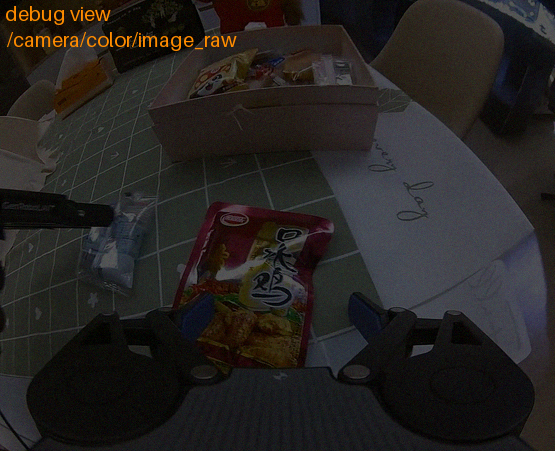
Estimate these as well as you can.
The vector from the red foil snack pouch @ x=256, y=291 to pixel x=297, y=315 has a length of 3 cm.
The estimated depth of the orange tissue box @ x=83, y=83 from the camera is 37 cm.
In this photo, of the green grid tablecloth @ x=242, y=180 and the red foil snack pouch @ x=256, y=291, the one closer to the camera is the red foil snack pouch.
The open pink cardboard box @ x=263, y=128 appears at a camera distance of 21 cm.
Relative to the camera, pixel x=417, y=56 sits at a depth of 57 cm.
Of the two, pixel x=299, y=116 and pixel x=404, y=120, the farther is pixel x=404, y=120.
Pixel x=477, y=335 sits 6 cm from the camera.
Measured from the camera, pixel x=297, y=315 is 15 cm away.
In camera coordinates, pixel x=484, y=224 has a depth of 15 cm.
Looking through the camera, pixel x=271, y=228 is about 17 cm away.
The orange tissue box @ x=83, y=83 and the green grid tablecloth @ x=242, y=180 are 53 cm apart.
